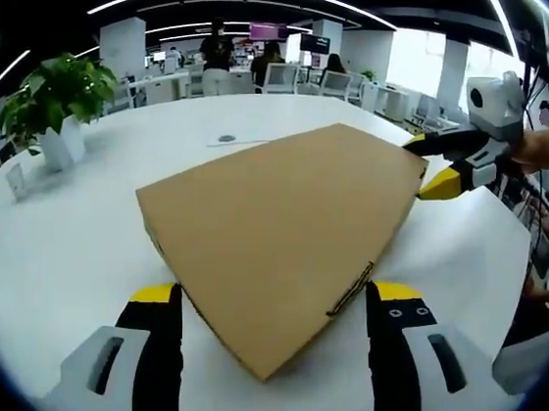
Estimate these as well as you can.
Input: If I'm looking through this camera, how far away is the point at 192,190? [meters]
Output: That's 0.141 meters.
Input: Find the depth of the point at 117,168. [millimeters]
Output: 328 millimeters, roughly.
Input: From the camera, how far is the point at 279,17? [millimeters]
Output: The depth is 4343 millimeters.
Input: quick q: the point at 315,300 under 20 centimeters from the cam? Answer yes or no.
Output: Yes.
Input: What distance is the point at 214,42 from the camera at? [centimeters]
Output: It's about 191.3 centimeters away.
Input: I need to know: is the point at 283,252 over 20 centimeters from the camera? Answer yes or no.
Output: No.
